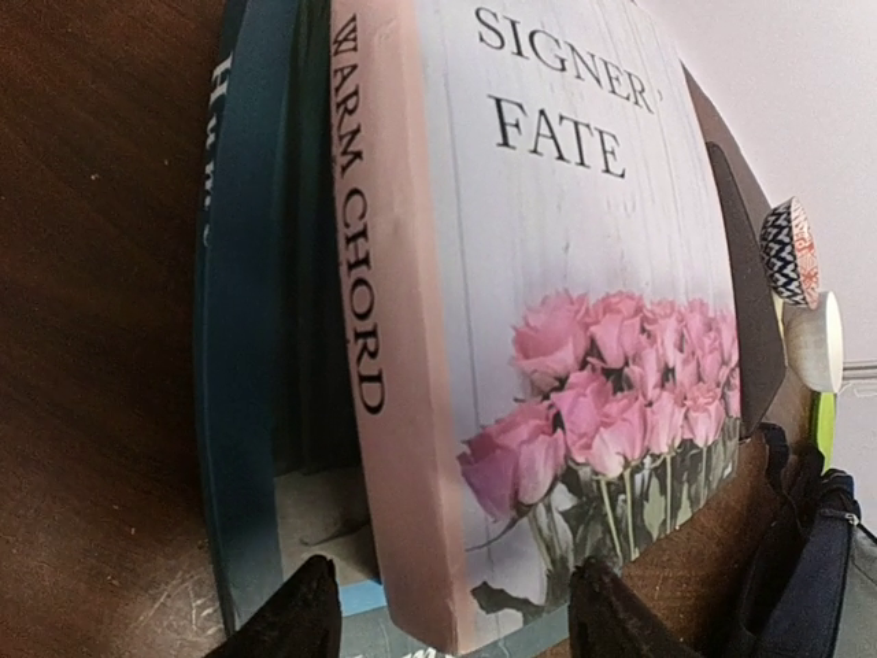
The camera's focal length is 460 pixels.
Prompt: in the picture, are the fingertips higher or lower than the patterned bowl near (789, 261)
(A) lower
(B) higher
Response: A

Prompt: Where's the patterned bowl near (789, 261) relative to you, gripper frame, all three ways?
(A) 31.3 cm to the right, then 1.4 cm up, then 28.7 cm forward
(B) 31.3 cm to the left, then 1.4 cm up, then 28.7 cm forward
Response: A

